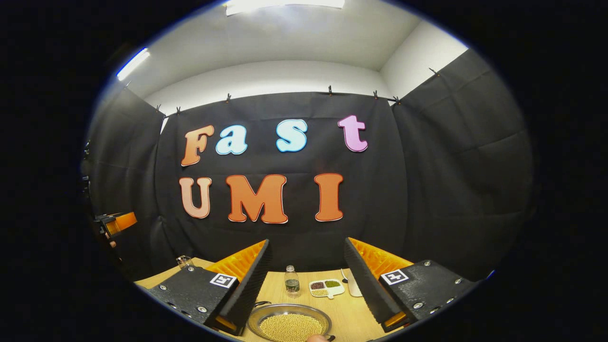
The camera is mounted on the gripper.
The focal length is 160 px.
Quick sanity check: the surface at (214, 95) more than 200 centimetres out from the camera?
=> No.
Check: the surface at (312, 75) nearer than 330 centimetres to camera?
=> Yes.
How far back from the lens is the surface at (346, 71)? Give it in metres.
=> Depth: 1.614 metres.
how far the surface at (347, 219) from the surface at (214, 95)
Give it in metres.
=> Straight line: 1.865 metres.
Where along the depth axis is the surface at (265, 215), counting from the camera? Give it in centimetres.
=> It's about 77.7 centimetres away.
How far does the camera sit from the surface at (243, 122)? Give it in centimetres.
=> That's 84.7 centimetres.
